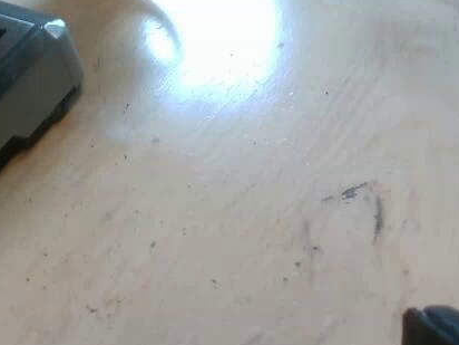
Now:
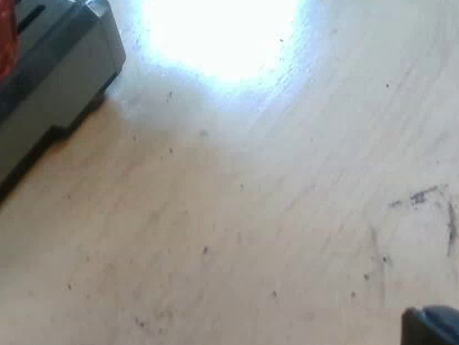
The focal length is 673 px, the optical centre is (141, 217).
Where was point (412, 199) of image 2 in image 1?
[343, 194]
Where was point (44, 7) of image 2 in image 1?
[5, 30]
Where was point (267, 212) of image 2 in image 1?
[211, 209]
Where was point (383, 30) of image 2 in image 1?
[327, 42]
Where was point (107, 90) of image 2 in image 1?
[68, 104]
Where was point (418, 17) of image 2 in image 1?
[360, 28]
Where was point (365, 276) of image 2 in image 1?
[297, 263]
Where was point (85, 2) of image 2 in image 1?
[43, 25]
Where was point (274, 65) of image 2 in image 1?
[224, 76]
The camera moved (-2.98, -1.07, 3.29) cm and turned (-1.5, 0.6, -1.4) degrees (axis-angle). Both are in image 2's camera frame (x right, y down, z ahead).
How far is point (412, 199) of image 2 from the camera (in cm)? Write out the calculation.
Same point in image 1: (343, 194)
Lens distortion: small
Corrected for the turn = (343, 194) rotated by (1.5, -0.6, 1.4) degrees = (336, 181)
Shift in x = 336 - 412 = -76 px
Pixels from centre = 336 - 141 = 195 px
Depth = (focal length × move right - pixels from centre × move ahead) / shift = (673 × (-2.98) - 195 × 3.29) / (-76) = (-2005.54 - 641.55) / (-76) = -2647.09 / (-76) = 34.8 cm
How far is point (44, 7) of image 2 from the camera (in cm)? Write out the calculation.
Same point in image 1: (5, 30)
Lens distortion: small
Corrected for the turn = (5, 30) rotated by (1.5, -0.6, 1.4) degrees = (1, 7)
Shift in x = 1 - 44 = -43 px
Pixels from centre = 1 - 141 = -140 px
Depth = (focal length × move right - pixels from centre × move ahead) / shift = (673 × (-2.98) - (-140) × 3.29) / (-43) = (-2005.54 - (-460.6)) / (-43) = -1544.94 / (-43) = 35.9 cm
